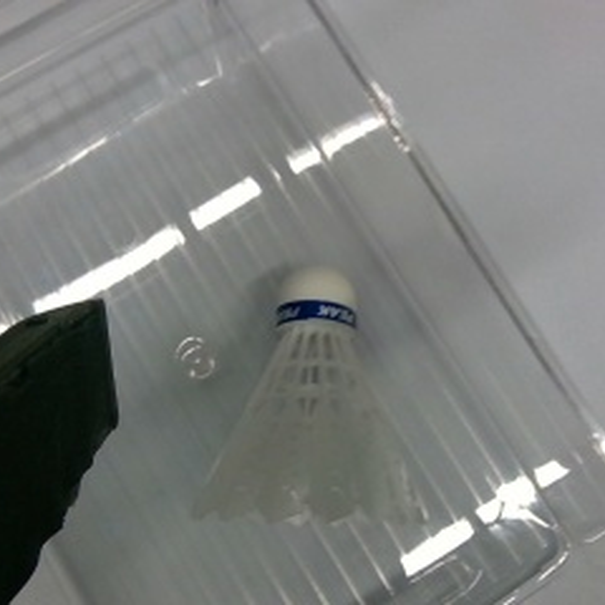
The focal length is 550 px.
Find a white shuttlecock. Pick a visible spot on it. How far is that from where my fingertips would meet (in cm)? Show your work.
Where the fingertips would meet: at (379, 339), depth ≈ 11.4 cm
White shuttlecock: at (308, 465), depth ≈ 18.5 cm
Forward = object depth - fingertip depth = 18.5 - 11.4 = 7.1 cm
Right of the fingertips ≈ -1.8 cm
Down from the fingertips ≈ 4.7 cm
Total distance = sqrt(forward^2 + right^2 + down^2) = sqrt(7.1^2 + (-1.8)^2 + 4.7^2) = 8.7 cm
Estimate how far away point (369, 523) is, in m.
0.186
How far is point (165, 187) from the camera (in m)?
0.198
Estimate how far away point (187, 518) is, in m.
0.185
